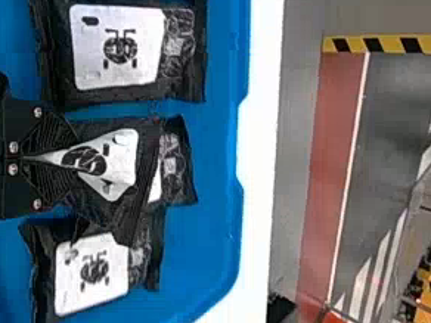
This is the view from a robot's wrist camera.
Between the surface at x=375, y=89 and the surface at x=375, y=280, the one that comes first in depth is the surface at x=375, y=89.
Between the black packets @ x=185, y=77 and the surface at x=408, y=219, the one that comes first in depth is the black packets @ x=185, y=77.
Between the surface at x=334, y=145 and the surface at x=331, y=8, the one that comes first in depth is the surface at x=331, y=8.
Between the surface at x=396, y=266 and the surface at x=369, y=297, the one that comes first in depth is the surface at x=369, y=297.
As the crow flies, the black packets @ x=185, y=77 to the surface at x=396, y=266 is 7.9 m.
